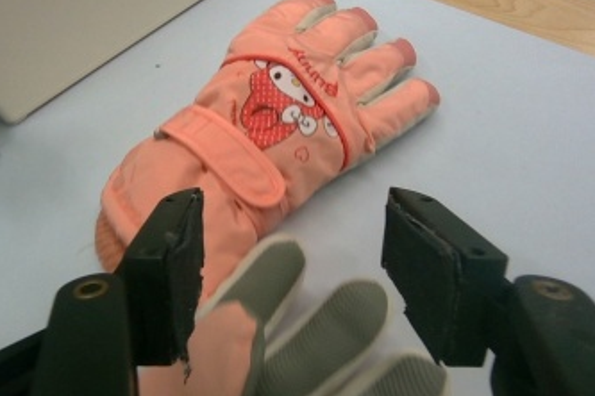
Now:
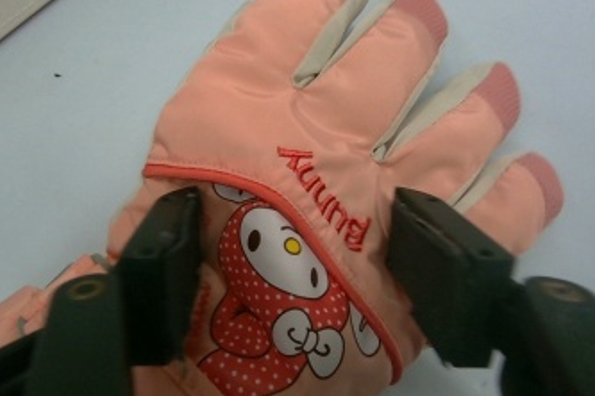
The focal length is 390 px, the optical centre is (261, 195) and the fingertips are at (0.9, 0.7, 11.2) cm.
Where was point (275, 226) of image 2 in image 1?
[288, 73]
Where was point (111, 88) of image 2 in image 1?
[189, 70]
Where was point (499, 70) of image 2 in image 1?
[403, 40]
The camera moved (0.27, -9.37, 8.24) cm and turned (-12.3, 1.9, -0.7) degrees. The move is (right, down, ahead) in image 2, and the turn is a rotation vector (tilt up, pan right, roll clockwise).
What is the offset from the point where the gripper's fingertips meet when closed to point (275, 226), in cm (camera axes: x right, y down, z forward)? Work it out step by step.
Same point in image 1: (288, 73)
Lens distortion: small
With the camera's turn undone = (288, 73) rotated by (12.3, -1.9, 0.7) degrees = (279, -27)
Shift in y = -27 - 226 = -253 px
Pixels from centre = -27 - 195 = -222 px
Depth = (focal length * move down - pixels from centre * move ahead) / shift = (390 * (-9.37) - (-222) * 8.24) / (-253) = (-3654.3 - (-1829.28)) / (-253) = -1825.02 / (-253) = 7.2 cm
Right of the camera = (x - centre x) * depth / focal length = (275 - 261) * 7.2 / 390 = 0.3 cm
Down from the camera = (y - centre y) * depth / focal length = (226 - 195) * 7.2 / 390 = 0.6 cm
From the fingertips = (right, down, depth) - fingertips = (0.3, 0.6, 7.2) - (0.9, 0.7, 11.2) = (-0.6, -0.1, -4.0) cm
Between the fingers? maybe
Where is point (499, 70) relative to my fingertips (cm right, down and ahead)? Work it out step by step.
Same point in image 1: (403, 40)
Lens distortion: small
With the camera's turn undone = (403, 40) rotated by (12.3, -1.9, 0.7) degrees = (407, -63)
Shift in y = -63 - 70 = -133 px
Pixels from centre = -63 - 195 = -258 px
Depth = (focal length * move down - pixels from centre * move ahead) / shift = (390 * (-9.37) - (-258) * 8.24) / (-133) = (-3654.3 - (-2125.92)) / (-133) = -1528.38 / (-133) = 11.5 cm
Right of the camera = (x - centre x) * depth / focal length = (499 - 261) * 11.5 / 390 = 7.0 cm
Down from the camera = (y - centre y) * depth / focal length = (70 - 195) * 11.5 / 390 = -3.7 cm
From the fingertips = (right, down, depth) - fingertips = (7.0, -3.7, 11.5) - (0.9, 0.7, 11.2) = (6.1, -4.4, 0.3) cm
Between the fingers? no
